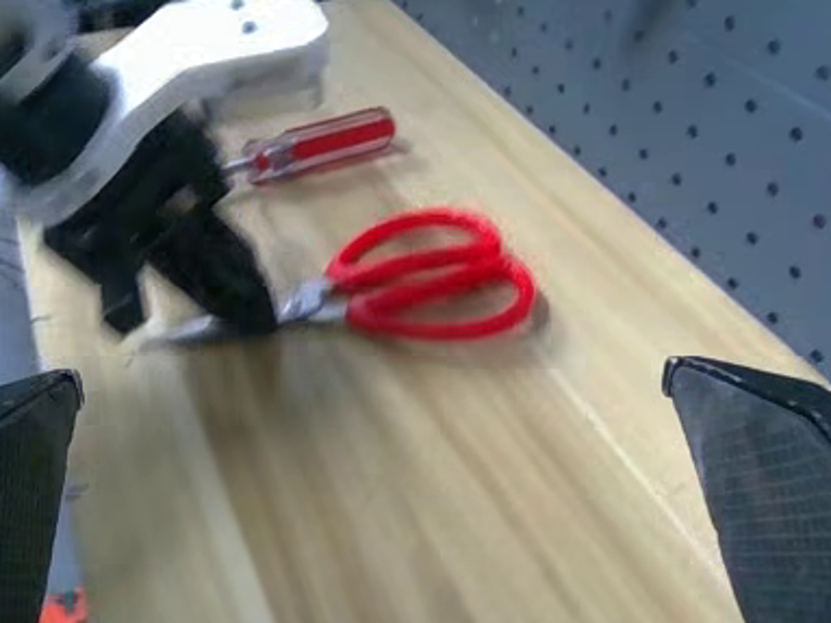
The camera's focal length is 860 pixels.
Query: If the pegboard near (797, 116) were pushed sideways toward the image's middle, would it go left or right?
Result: left
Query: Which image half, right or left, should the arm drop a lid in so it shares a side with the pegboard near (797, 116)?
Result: right
